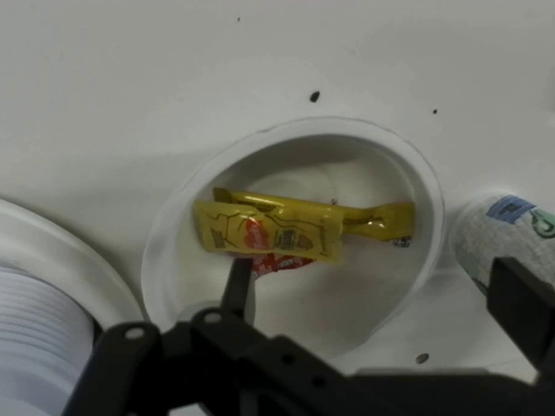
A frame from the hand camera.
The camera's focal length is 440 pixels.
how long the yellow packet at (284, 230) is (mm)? In real life, the yellow packet at (284, 230) is about 77 mm long.
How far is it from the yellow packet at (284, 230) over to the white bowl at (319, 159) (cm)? Measured point to point, the yellow packet at (284, 230) and the white bowl at (319, 159) are 4.5 cm apart.
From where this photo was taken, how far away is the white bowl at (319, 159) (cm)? The z-distance from the camera to the white bowl at (319, 159) is 24.6 cm.
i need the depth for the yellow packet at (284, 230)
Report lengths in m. From where the picture was taken, the yellow packet at (284, 230) is about 0.237 m away.
